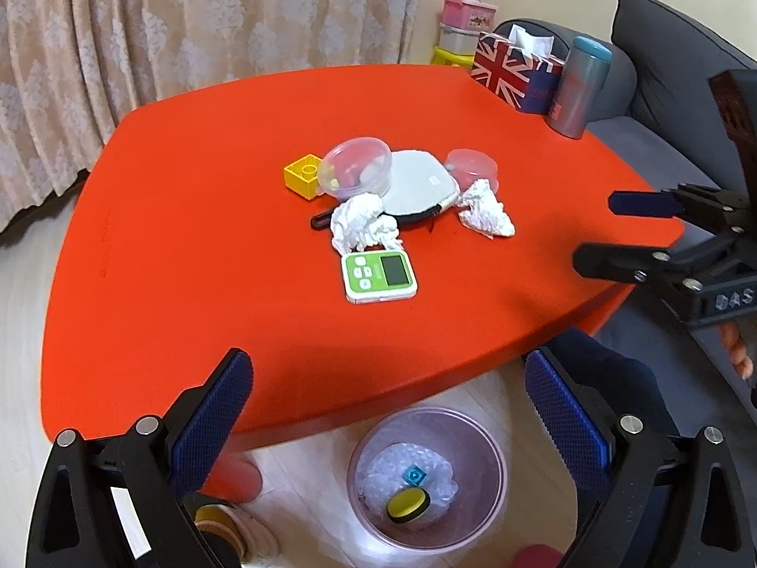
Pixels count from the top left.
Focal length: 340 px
the depth move for the flag tissue box at pixel (521,78) to reach the green timer, relative to the camera, is closer
The flag tissue box at pixel (521,78) is the target; the vertical direction the green timer needs to travel in the image is up.
Since the flag tissue box at pixel (521,78) won't move, the green timer must go to the right in the image to meet it.
